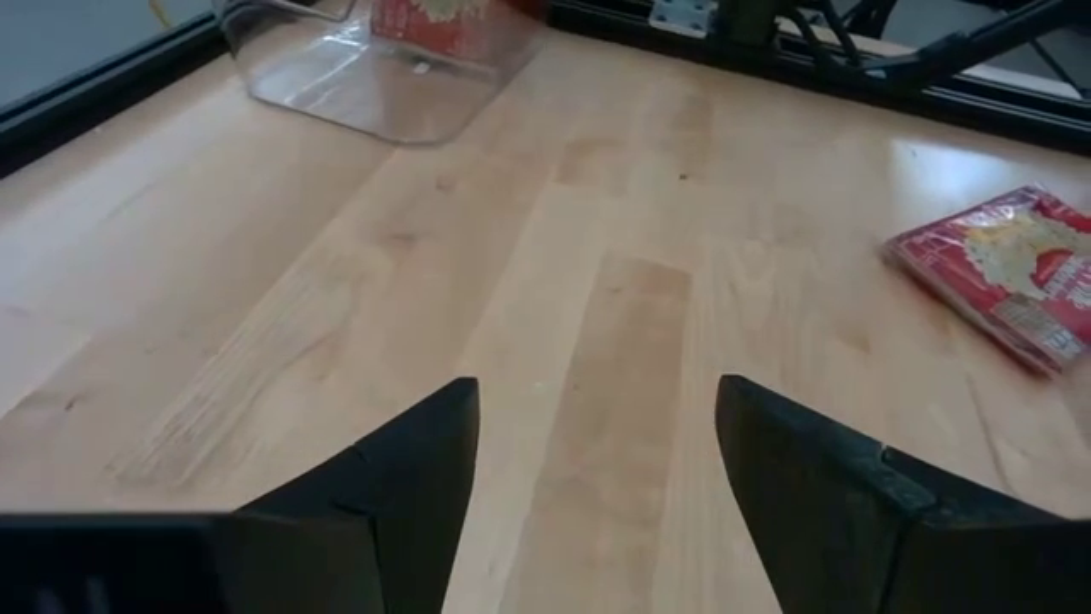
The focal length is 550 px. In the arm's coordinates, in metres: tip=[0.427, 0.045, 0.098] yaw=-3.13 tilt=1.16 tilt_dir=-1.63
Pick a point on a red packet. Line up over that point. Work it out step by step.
Red packet: at (1001, 256)
Spot straight below the gripper: (539, 591)
Gap right in the image: about 0.259 m
Gap up in the image: about 0.179 m
Image right, in the arm's axes = (cos(yaw), sin(yaw)) = (cos(-3.13), sin(-3.13)) = (-1.000, -0.012)
Image up, in the arm's axes = (-sin(yaw), cos(yaw)) = (0.012, -1.000)
Move = gap right * image right + gap up * image up = 0.259 * (-1.000, -0.012) + 0.179 * (0.012, -1.000) = (-0.257, -0.182) m
Target = tip + move = (0.427, 0.045) + (-0.257, -0.182) = (0.170, -0.137) m
Length of the move = sqrt((-0.257)^2 + (-0.182)^2) = 0.315 m
Lined up before moving (within 0.02 m)? 0.315 >= 0.02, so no
